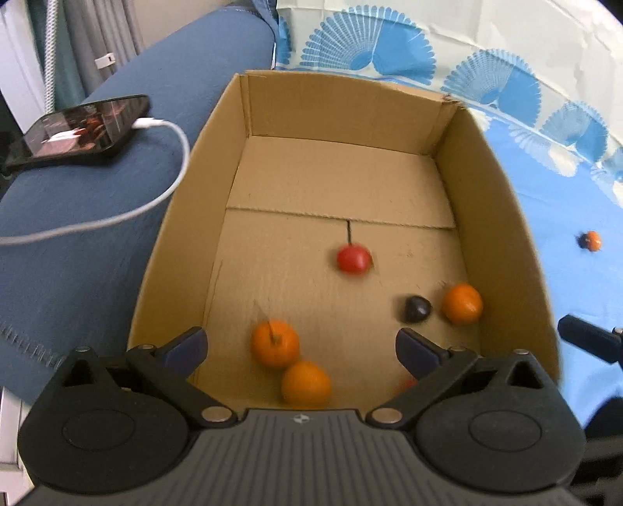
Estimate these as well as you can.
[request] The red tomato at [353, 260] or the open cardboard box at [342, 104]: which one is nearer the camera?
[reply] The red tomato is the nearer one.
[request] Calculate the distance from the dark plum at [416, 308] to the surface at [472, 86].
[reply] ~54.4 cm
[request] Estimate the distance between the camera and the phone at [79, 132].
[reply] Roughly 16.9 cm from the viewpoint.
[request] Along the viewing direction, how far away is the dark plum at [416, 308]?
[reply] It's about 24.4 cm away.
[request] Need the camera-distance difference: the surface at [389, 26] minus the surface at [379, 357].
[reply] The gap is 16.6 cm.
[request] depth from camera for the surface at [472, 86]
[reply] Close to 46.6 cm.
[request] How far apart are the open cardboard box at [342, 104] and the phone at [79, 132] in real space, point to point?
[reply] They're about 29.4 cm apart.
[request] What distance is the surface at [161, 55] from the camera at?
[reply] 28.0 cm from the camera.
